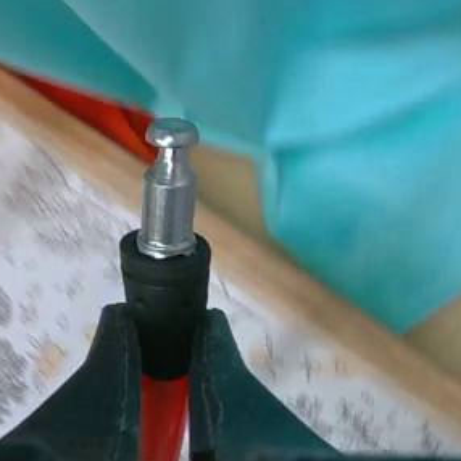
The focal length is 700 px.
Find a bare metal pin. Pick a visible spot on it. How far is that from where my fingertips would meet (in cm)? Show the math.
Where the fingertips would meet: pixel (170, 324), depth: about 14.9 cm
Bare metal pin: pixel (170, 187), depth: about 11.7 cm
Ahead = object depth - fingertip depth = 11.7 - 14.9 = -3.2 cm
Right of the fingertips: about 0.0 cm
Down from the fingertips: about -2.7 cm
Total distance = sqrt(ahead^2 + right^2 + down^2) = sqrt((-3.2)^2 + 0.0^2 + (-2.7)^2) = 4.2 cm
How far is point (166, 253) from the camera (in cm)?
12.5
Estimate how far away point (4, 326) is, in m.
0.377
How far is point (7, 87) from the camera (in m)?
0.359
